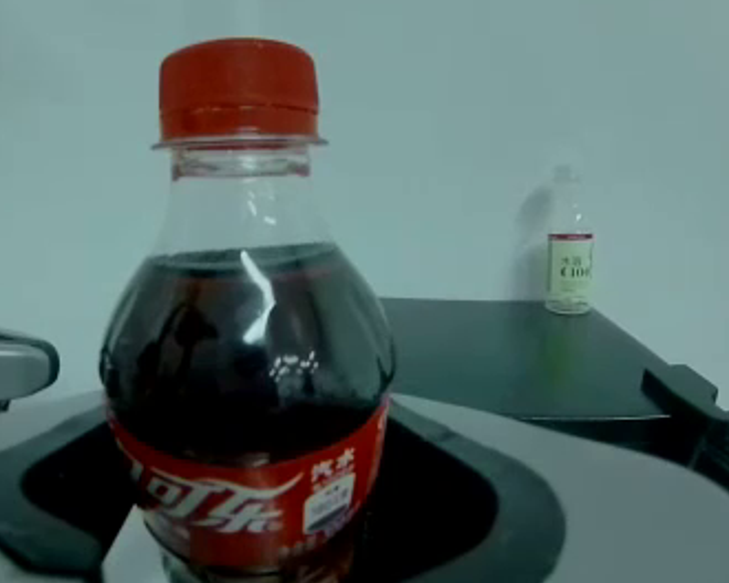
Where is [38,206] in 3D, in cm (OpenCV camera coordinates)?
(-45.3, -10.9, 31.4)

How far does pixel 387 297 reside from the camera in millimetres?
629

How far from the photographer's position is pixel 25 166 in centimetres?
28.3

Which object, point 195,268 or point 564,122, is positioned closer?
point 195,268

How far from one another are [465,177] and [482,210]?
6.2 centimetres

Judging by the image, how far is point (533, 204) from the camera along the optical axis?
53.6 centimetres

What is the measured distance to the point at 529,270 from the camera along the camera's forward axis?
0.561m

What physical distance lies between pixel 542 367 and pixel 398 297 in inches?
12.76

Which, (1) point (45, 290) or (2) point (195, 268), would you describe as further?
(1) point (45, 290)

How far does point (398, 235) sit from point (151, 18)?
663 millimetres

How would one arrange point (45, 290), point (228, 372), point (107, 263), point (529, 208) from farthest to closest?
point (529, 208) > point (107, 263) > point (45, 290) > point (228, 372)

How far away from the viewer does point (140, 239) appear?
0.497m

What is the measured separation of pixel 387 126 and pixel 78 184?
1.759 feet

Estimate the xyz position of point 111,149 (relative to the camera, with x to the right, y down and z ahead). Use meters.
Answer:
(-0.416, -0.236, 0.417)

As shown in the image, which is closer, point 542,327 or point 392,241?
point 542,327

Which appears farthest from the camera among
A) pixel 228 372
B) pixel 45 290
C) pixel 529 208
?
pixel 529 208

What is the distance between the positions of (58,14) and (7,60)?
134 millimetres

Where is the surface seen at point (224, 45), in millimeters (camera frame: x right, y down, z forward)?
(-21, -41, 42)

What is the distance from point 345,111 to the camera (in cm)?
56.7

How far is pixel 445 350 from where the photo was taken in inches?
14.90

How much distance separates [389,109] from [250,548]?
620mm

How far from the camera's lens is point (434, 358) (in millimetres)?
354

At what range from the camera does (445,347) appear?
382 mm
